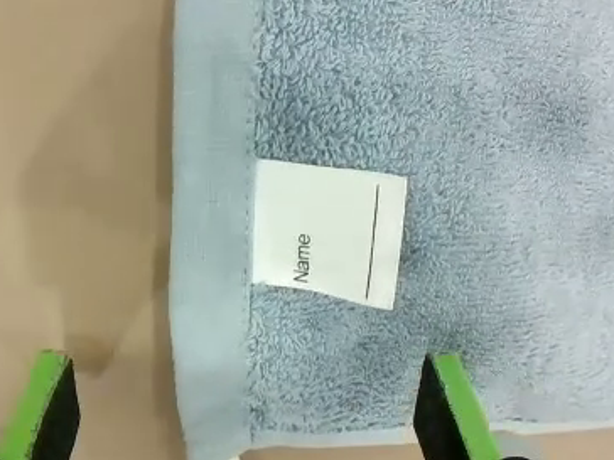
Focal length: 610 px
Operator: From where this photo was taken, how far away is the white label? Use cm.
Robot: approximately 13.9 centimetres
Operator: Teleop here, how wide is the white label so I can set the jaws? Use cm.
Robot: approximately 3.4 centimetres
